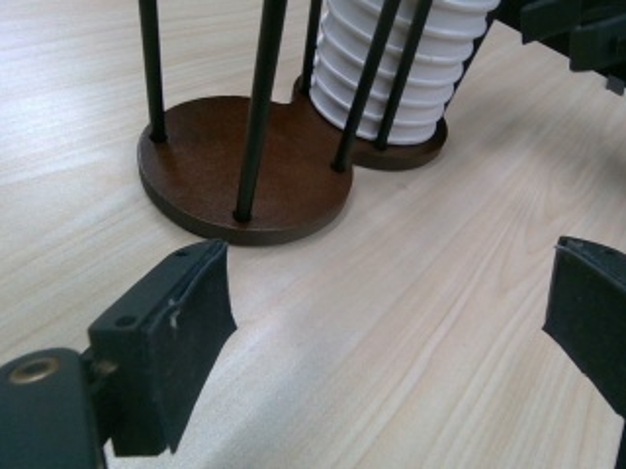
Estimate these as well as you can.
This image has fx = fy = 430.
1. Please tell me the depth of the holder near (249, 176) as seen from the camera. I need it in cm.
About 16.8 cm.
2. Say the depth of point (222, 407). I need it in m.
That's 0.149 m.
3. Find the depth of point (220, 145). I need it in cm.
22.2 cm, roughly.
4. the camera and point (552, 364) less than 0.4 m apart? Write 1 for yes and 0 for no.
1
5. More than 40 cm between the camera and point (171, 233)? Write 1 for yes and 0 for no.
0
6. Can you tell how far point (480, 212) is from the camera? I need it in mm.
Close to 250 mm.
